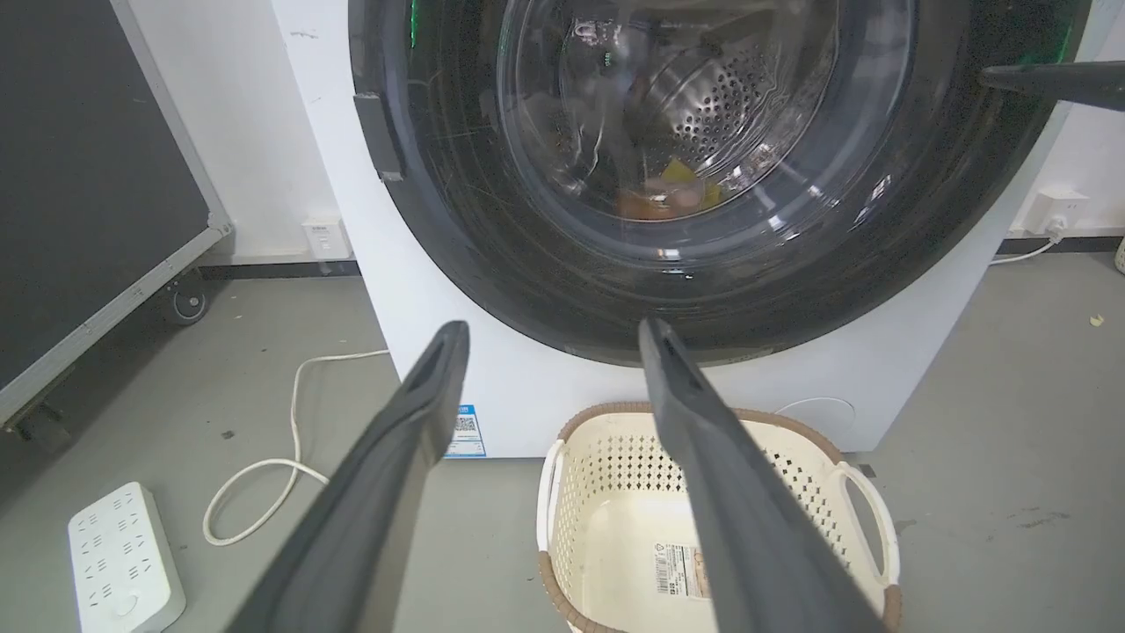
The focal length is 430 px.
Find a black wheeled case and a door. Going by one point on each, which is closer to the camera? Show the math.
Black wheeled case: pixel (88, 176), depth ~ 70.1 cm
Door: pixel (457, 219), depth ~ 35.7 cm
Comparison: 35.7 < 70.1
Closer: door
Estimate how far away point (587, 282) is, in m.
0.398
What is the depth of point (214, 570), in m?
0.530
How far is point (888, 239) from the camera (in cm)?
34.7
